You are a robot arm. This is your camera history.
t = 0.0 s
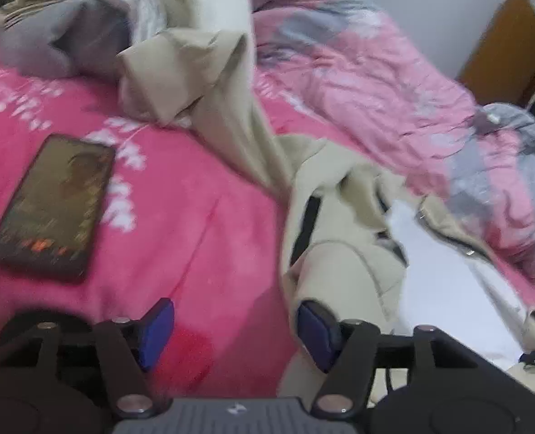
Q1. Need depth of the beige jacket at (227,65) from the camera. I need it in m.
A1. 0.395 m

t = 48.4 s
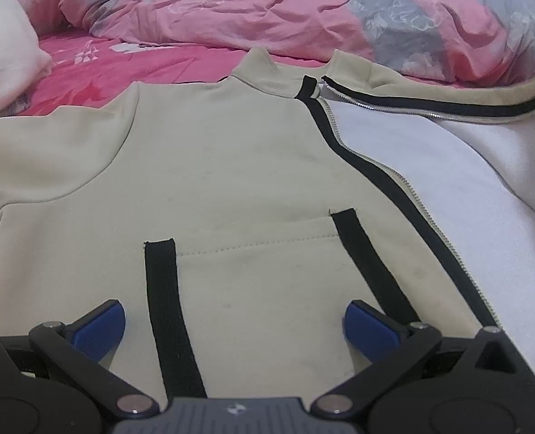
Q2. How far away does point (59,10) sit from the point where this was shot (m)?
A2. 0.678 m

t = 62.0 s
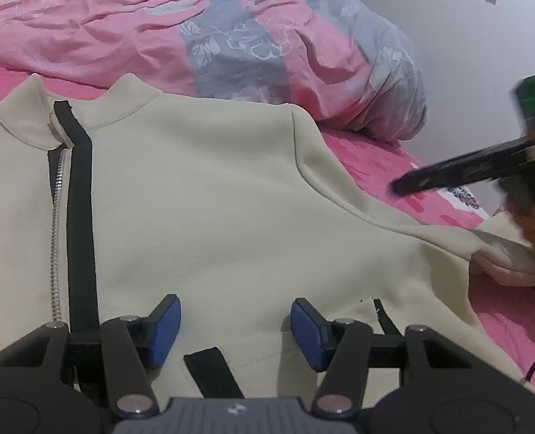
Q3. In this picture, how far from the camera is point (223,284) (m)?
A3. 0.165 m

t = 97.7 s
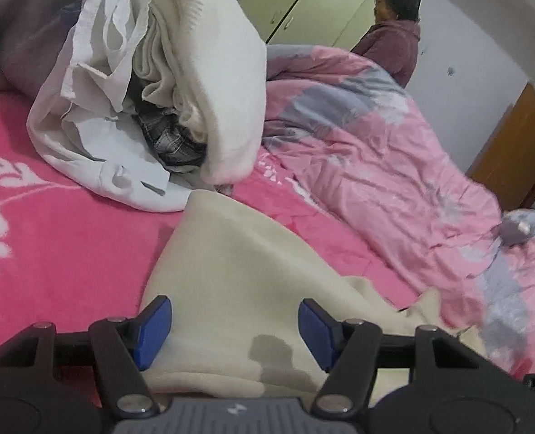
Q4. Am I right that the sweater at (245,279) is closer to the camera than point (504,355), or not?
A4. Yes

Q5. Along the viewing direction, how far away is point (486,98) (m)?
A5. 2.158 m

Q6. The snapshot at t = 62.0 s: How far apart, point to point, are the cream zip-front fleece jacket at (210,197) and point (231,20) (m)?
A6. 0.409 m

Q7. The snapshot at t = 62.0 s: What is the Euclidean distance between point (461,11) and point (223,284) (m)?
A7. 1.747 m

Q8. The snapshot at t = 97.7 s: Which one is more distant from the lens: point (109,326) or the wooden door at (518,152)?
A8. The wooden door at (518,152)

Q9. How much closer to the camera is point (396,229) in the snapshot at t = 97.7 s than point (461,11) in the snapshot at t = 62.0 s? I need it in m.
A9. 0.580 m

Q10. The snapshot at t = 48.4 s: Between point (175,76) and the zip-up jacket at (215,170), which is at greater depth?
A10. Point (175,76)

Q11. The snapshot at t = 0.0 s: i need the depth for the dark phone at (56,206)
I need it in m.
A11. 0.221 m

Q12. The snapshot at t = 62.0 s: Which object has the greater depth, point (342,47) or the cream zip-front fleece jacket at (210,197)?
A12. Point (342,47)

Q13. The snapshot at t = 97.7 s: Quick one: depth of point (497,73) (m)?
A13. 2.103 m

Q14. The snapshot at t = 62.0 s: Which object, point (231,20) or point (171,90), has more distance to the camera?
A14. Point (231,20)

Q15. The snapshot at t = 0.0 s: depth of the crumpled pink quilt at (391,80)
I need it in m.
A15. 0.927 m

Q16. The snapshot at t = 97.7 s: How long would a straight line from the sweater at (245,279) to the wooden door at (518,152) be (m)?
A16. 2.744 m

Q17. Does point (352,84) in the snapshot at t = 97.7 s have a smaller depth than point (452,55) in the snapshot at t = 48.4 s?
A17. No

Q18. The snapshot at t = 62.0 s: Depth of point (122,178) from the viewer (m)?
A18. 0.199 m

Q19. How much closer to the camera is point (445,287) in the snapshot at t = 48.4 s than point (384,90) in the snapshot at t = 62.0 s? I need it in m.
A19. 0.407 m

